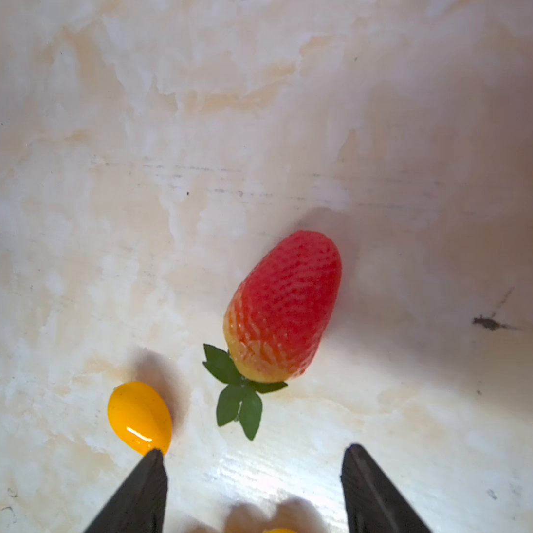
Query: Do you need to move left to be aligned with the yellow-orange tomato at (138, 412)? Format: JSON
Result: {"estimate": true}
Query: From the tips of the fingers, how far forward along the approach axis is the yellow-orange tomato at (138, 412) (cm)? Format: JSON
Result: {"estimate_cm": 5.4}
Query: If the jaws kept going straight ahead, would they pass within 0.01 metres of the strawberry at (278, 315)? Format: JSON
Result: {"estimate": false}
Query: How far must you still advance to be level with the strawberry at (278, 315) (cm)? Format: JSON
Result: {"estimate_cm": 4.0}
